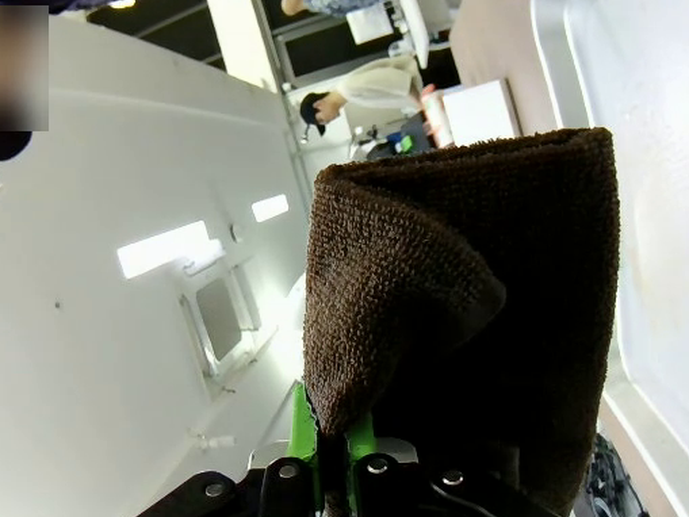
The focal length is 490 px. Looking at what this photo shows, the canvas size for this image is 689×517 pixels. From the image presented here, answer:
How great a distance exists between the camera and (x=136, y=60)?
3166mm

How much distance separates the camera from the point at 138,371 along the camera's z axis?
2442 mm

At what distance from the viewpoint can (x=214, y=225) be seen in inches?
147.52

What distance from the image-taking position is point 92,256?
7.656ft

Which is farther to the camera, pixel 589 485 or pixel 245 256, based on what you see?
pixel 245 256

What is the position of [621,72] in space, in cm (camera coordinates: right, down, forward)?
(18.8, -12.5, 28.0)

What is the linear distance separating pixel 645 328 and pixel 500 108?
0.419m

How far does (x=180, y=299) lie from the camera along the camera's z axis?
3033 millimetres

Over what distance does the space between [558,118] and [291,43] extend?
6.904 metres

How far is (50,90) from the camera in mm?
2239

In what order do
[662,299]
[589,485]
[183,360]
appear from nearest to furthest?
1. [662,299]
2. [589,485]
3. [183,360]

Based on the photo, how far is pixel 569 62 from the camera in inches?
14.21

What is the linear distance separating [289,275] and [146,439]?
2784mm

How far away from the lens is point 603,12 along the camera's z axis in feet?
0.897

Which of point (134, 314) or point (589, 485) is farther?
point (134, 314)

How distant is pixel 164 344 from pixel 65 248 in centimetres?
86.9

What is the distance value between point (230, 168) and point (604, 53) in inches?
166.74

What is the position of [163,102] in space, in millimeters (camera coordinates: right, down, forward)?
(-1357, -1190, 3431)

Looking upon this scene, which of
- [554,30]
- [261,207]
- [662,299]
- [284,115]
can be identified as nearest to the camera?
[662,299]

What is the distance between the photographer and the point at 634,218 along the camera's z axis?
0.329 m

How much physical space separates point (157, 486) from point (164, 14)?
6.118m

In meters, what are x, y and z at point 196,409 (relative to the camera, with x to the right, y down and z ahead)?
(-0.900, 0.930, 2.846)

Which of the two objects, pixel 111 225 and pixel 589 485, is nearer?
pixel 589 485
